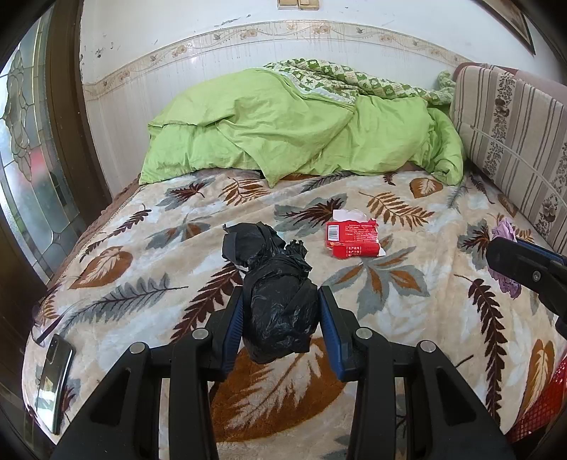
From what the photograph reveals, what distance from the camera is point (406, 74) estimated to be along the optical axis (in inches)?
26.46

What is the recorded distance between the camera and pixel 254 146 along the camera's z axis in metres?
0.505

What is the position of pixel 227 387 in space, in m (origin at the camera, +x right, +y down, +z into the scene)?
(-0.052, 0.144, 0.166)

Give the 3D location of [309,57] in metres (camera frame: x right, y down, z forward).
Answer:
(0.107, -0.722, 0.655)

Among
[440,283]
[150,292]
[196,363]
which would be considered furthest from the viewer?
[150,292]

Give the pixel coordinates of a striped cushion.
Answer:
(514, 142)

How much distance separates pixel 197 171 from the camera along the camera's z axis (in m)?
0.595

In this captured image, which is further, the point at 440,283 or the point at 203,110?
the point at 203,110

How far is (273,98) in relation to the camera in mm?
505

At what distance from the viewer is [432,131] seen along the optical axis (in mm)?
555

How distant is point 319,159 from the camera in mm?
566

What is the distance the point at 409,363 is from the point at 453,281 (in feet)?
0.884

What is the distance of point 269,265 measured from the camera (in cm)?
11.1

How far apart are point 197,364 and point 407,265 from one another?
309 mm

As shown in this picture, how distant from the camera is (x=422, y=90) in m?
0.546

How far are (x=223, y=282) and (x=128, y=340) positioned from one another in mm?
156

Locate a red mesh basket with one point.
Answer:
(539, 407)

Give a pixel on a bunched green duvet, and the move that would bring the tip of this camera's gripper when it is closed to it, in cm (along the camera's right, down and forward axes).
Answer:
(301, 131), offset (4.9, -30.0, 37.8)

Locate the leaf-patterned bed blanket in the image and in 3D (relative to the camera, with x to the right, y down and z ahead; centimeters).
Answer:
(390, 283), at (14.4, 6.4, 26.2)

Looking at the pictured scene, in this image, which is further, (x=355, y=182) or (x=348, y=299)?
(x=355, y=182)

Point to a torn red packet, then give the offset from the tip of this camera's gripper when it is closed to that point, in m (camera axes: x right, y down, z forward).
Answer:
(352, 239), offset (0.111, -0.029, 0.204)

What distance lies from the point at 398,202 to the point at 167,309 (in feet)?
1.571

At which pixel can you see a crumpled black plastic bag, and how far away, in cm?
(273, 283), 10.4 cm
